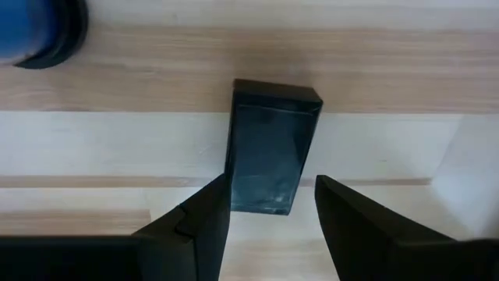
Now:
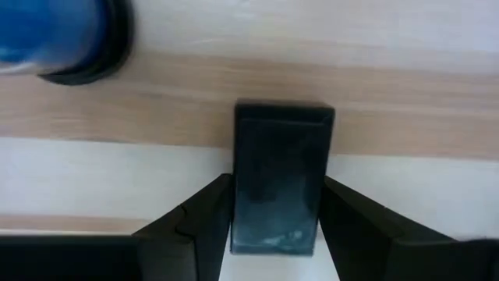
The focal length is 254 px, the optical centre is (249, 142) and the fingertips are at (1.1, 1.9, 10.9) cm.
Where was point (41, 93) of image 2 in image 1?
[16, 76]
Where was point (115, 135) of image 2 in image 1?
[94, 107]
